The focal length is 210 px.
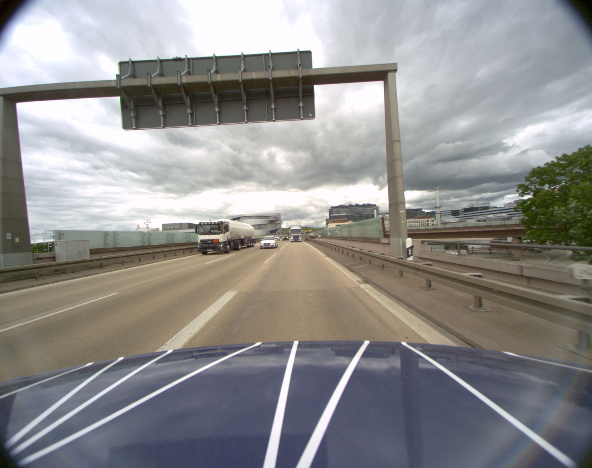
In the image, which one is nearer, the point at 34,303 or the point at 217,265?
the point at 34,303

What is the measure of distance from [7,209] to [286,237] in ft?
198

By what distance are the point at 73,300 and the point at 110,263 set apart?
20.0 feet

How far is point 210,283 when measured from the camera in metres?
7.52

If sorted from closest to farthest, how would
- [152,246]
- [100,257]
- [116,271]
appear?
[116,271] < [100,257] < [152,246]

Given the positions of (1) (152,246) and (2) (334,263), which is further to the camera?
(1) (152,246)

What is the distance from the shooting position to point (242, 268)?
426 inches

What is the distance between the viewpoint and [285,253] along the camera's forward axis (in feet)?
59.1

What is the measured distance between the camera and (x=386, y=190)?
332 inches

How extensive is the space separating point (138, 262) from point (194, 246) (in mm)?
9356

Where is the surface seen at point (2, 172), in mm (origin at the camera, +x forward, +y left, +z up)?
(8016, 11152, 2312)

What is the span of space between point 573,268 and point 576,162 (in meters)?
38.7

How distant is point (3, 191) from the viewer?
797cm

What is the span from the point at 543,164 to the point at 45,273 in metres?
46.2

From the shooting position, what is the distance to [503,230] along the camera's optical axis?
6580cm

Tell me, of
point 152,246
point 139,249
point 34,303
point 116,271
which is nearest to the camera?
point 34,303

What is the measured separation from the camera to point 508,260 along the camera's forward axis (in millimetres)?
58448

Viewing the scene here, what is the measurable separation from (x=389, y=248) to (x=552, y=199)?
2732 cm

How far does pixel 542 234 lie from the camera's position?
22290mm

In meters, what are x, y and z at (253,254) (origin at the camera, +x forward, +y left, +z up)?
(17.56, 3.55, -1.76)

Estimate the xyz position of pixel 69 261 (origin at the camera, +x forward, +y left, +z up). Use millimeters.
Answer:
(9733, 10539, -1286)

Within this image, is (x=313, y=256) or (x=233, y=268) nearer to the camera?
(x=233, y=268)

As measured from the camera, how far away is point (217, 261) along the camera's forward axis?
14.1 meters
